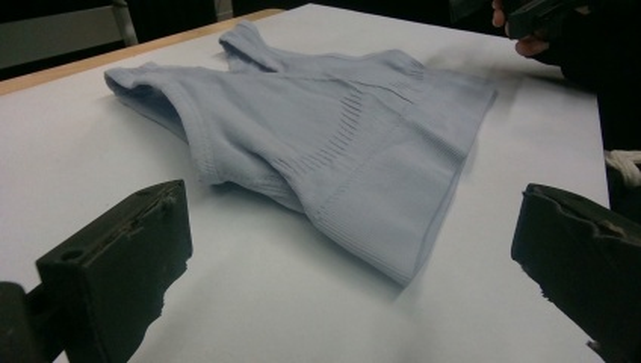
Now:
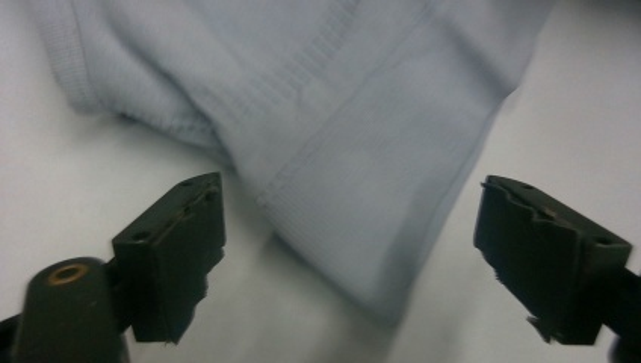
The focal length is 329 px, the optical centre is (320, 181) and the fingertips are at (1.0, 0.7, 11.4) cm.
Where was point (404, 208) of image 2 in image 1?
[406, 222]
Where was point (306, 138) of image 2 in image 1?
[339, 183]
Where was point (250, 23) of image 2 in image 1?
[297, 131]
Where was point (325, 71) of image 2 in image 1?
[345, 152]
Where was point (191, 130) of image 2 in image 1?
[269, 186]
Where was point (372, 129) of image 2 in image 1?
[378, 180]
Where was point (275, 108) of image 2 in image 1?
[319, 169]
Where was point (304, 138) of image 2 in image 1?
[338, 183]
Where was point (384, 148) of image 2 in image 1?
[388, 190]
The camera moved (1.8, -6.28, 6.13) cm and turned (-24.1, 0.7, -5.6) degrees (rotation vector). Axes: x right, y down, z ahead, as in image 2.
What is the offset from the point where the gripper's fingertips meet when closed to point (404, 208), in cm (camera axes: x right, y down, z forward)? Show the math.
Match in image 1: (406, 222)
Lens distortion: small
Without the rotation = (406, 222) rotated by (24.1, -0.7, 5.6) degrees = (407, 89)
Shift in y = 89 − 208 = -119 px
Pixels from centre = 89 − 181 = -92 px
Depth = (focal length × move down − pixels from centre × move ahead) ÷ shift = (329 × (-6.28) − (-92) × 6.13) ÷ (-119) = (-2066.12 − (-563.96)) ÷ (-119) = -1502.16 ÷ (-119) = 12.6 cm
Right of the camera = (x − centre x) × depth ÷ focal length = (404 − 320) × 12.6 ÷ 329 = 3.2 cm
Down from the camera = (y − centre y) × depth ÷ focal length = (208 − 181) × 12.6 ÷ 329 = 1.0 cm
From the fingertips = (right, down, depth) − fingertips = (3.2, 1.0, 12.6) − (1.0, 0.7, 11.4) = (2.2, 0.3, 1.2) cm
Between the fingers? maybe
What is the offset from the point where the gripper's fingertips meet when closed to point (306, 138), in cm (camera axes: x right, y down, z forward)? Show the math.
Match in image 1: (339, 183)
Lens distortion: small
Without the rotation = (339, 183) rotated by (24.1, -0.7, 5.6) degrees = (343, 38)
Shift in y = 38 − 138 = -100 px
Pixels from centre = 38 − 181 = -143 px
Depth = (focal length × move down − pixels from centre × move ahead) ÷ shift = (329 × (-6.28) − (-143) × 6.13) ÷ (-100) = (-2066.12 − (-876.59)) ÷ (-100) = -1189.53 ÷ (-100) = 11.9 cm
Right of the camera = (x − centre x) × depth ÷ focal length = (306 − 320) × 11.9 ÷ 329 = -0.5 cm
Down from the camera = (y − centre y) × depth ÷ focal length = (138 − 181) × 11.9 ÷ 329 = -1.6 cm
From the fingertips = (right, down, depth) − fingertips = (-0.5, -1.6, 11.9) − (1.0, 0.7, 11.4) = (-1.5, -2.3, 0.5) cm
Between the fingers? no
